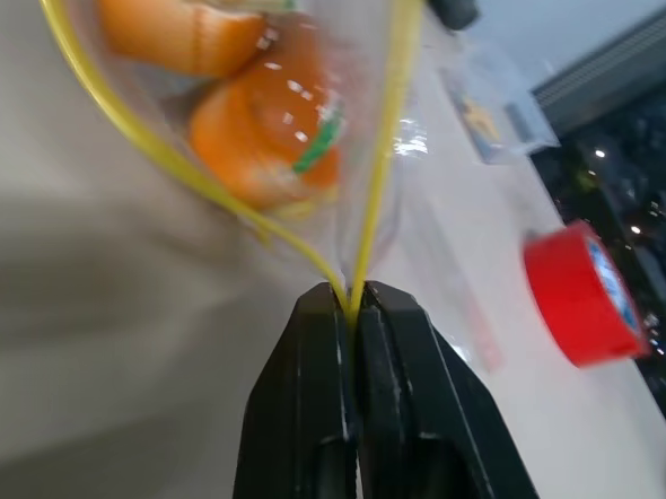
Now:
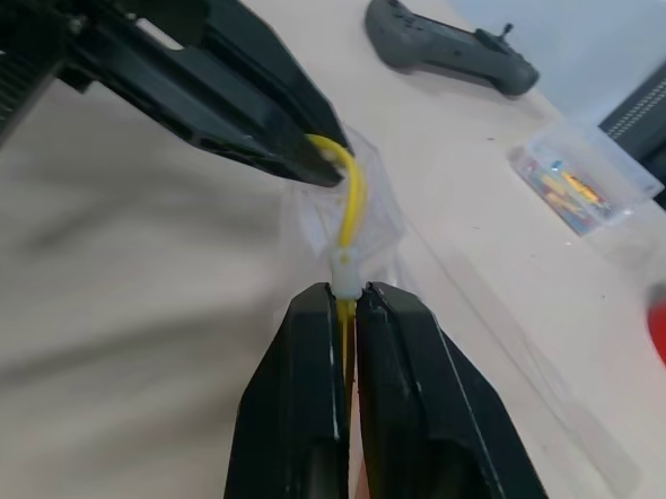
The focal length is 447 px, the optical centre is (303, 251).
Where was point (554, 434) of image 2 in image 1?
[444, 299]
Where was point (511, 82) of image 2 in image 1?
[454, 10]
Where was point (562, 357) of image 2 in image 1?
[459, 242]
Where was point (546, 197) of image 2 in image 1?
[464, 116]
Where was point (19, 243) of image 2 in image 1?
out of view
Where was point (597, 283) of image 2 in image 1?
[491, 206]
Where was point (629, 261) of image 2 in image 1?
[514, 204]
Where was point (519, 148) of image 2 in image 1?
[448, 69]
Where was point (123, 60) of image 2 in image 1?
moved
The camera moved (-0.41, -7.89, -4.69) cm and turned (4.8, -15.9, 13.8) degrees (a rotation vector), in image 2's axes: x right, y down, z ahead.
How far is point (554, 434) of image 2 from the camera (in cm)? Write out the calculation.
Match in image 1: (444, 299)
Lens distortion: small
Without the rotation = (444, 299) rotated by (-4.8, 15.9, -13.8) degrees = (613, 290)
Disparity in y = 290 - 434 = -144 px
Pixels from centre = 290 - 251 = 39 px
Depth = (focal length * move down - pixels from centre * move ahead) / disparity = (447 * (-7.89) - 39 * (-4.69)) / (-144) = (-3526.83 - (-182.91)) / (-144) = -3343.92 / (-144) = 23.2 cm
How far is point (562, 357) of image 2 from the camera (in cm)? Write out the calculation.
Match in image 1: (459, 242)
Lens distortion: small
Without the rotation = (459, 242) rotated by (-4.8, 15.9, -13.8) degrees = (612, 222)
Disparity in y = 222 - 357 = -135 px
Pixels from centre = 222 - 251 = -29 px
Depth = (focal length * move down - pixels from centre * move ahead) / disparity = (447 * (-7.89) - (-29) * (-4.69)) / (-135) = (-3526.83 - 136.01) / (-135) = -3662.84 / (-135) = 27.1 cm
